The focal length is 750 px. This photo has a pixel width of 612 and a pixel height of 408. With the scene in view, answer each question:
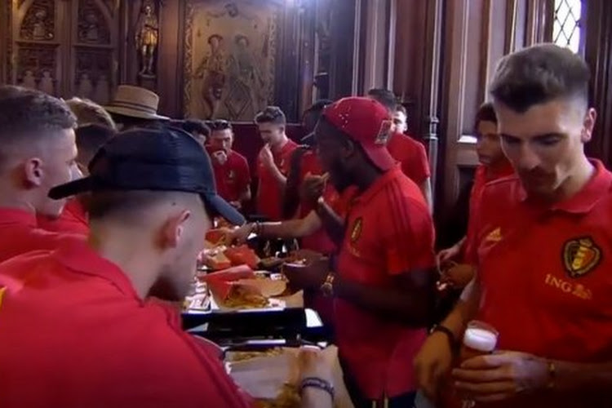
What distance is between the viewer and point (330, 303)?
3109 millimetres

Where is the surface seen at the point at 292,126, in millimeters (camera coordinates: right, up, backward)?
(-142, 814, -7875)

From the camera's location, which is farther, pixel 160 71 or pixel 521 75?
pixel 160 71

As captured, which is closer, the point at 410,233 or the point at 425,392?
the point at 425,392

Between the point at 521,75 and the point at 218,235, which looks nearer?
the point at 521,75

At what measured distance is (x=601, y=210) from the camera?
4.94 feet

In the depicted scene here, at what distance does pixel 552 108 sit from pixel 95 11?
378 inches

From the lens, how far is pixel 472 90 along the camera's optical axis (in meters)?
5.08

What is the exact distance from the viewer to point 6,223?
181 cm

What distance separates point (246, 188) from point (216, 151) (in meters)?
0.42

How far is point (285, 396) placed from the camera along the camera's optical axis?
1.72 meters

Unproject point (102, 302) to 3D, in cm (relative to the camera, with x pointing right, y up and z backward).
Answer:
(-29, -14, -105)

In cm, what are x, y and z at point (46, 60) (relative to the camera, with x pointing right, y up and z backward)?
(-353, 194, -1013)

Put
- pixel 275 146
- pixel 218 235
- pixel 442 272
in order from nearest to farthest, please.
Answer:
1. pixel 442 272
2. pixel 218 235
3. pixel 275 146

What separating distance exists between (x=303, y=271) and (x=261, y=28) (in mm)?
8249

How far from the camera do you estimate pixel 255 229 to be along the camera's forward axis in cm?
417

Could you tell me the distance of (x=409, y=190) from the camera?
7.70ft

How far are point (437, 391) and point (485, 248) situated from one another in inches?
13.6

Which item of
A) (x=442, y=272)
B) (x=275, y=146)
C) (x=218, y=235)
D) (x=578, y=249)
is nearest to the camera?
(x=578, y=249)

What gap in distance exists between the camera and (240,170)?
21.1 feet

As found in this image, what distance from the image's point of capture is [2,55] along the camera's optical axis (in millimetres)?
9797

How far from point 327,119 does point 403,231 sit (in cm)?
50

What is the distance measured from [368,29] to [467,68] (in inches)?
48.1
